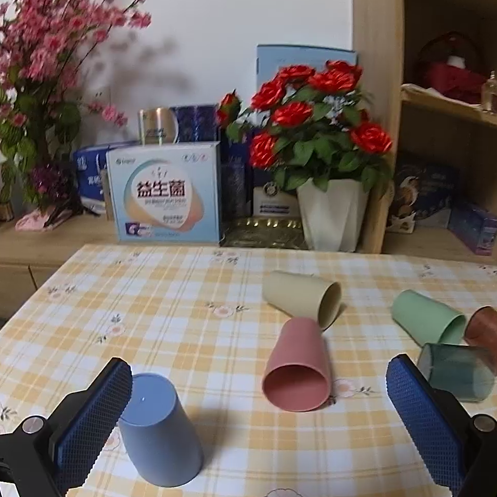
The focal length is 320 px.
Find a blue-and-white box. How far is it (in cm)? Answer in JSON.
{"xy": [163, 189], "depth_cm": 70.1}
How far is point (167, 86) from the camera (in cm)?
83.3
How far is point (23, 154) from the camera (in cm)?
77.2
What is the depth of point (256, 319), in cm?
46.4
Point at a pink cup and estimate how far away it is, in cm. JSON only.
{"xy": [298, 356], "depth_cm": 30.7}
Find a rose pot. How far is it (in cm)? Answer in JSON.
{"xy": [332, 217], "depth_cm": 63.8}
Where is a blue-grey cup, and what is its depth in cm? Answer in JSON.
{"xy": [161, 441], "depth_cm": 20.3}
